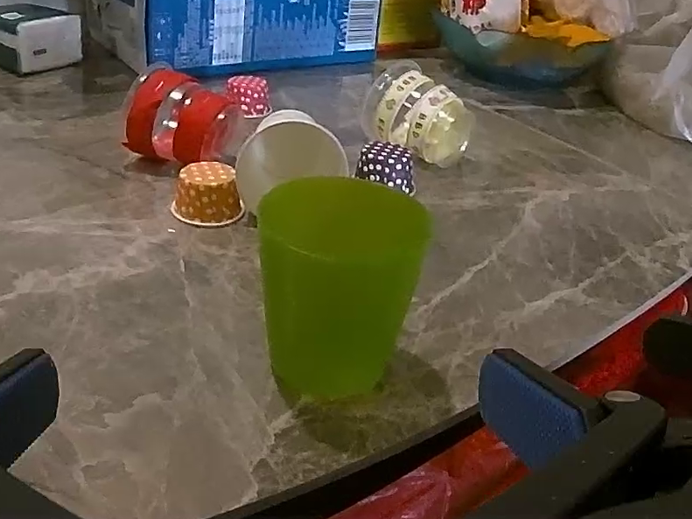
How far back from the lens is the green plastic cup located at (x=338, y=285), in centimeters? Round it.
About 25 cm from the camera.
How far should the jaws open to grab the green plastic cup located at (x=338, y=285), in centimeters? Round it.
roughly 6 cm
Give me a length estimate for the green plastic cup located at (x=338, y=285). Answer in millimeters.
Best guess, 100 mm.
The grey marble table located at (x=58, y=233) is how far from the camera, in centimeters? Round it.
The camera is 40 cm from the grey marble table located at (x=58, y=233).
